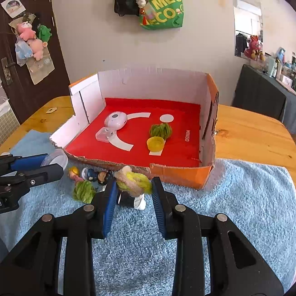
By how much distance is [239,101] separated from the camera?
1.025 metres

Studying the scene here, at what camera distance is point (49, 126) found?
1.162ft

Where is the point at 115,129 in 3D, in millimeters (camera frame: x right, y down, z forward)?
(-68, -39, 286)

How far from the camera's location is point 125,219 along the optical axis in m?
0.164

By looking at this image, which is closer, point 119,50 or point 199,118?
point 199,118

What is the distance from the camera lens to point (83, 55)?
1129 millimetres

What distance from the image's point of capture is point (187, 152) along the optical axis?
9.26 inches

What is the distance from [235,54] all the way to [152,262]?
1.385 meters

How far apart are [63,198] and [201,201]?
0.207 meters

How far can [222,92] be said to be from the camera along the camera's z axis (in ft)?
3.682

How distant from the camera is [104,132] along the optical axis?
0.890 feet

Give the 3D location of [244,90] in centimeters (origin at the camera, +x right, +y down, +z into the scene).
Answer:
(82.4, -46.7, 90.3)

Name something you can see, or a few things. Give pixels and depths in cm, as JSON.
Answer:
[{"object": "yellow fluffy toy", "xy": [133, 181], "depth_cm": 11.2}]

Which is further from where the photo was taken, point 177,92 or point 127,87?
point 127,87

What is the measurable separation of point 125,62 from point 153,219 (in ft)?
4.419

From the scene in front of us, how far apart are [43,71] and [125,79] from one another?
1292 mm

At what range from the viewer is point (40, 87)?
3.278ft

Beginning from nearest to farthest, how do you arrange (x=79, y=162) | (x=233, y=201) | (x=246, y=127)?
(x=233, y=201) < (x=79, y=162) < (x=246, y=127)
